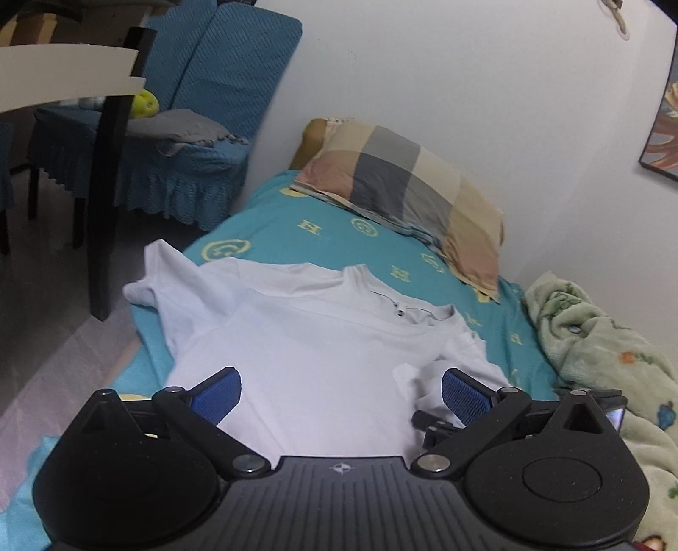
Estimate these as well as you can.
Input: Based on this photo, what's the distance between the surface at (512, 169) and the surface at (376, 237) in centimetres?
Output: 79.1
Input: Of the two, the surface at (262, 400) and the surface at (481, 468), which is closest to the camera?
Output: surface at (481, 468)
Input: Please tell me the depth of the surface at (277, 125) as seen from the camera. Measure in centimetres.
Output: 106.0
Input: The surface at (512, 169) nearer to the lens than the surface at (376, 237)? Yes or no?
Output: No.
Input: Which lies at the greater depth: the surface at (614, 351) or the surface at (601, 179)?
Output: surface at (601, 179)
